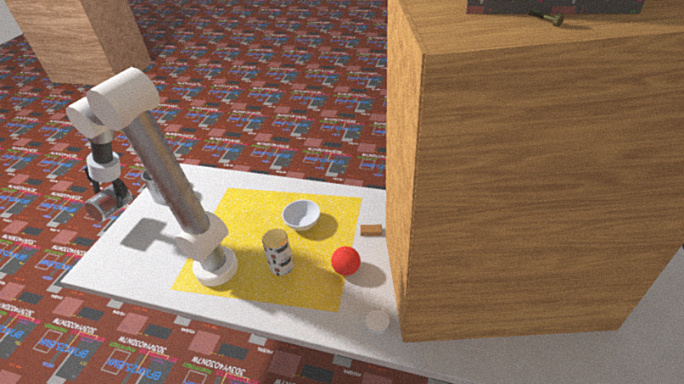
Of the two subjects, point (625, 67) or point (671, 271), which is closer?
point (625, 67)

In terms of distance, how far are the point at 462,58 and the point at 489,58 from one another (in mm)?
31

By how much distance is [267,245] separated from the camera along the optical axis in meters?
1.007

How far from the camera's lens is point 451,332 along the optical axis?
0.904 metres

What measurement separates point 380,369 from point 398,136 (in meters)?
1.080

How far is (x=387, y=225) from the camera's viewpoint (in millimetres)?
1081

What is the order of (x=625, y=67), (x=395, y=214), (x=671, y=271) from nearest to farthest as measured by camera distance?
(x=625, y=67)
(x=395, y=214)
(x=671, y=271)

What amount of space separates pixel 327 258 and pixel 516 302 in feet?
1.592

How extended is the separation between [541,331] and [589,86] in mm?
605

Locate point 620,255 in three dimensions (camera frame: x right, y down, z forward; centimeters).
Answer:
(49.3, 11.3, 74.3)

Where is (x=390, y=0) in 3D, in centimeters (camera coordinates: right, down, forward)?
(8.2, -32.6, 70.0)

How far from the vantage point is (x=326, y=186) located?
1345 mm

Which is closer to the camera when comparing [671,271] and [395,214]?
[395,214]

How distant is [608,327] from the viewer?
2.996ft

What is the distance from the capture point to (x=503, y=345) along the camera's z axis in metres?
0.910

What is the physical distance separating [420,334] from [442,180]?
445mm

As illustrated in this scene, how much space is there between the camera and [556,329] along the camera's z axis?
91.0 centimetres

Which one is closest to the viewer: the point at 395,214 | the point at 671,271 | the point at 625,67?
the point at 625,67

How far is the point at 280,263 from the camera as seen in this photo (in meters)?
1.045

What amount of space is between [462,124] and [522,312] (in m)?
0.510

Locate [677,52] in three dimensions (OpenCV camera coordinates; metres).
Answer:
(0.389, -0.161, 0.490)

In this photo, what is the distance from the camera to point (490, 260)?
738mm
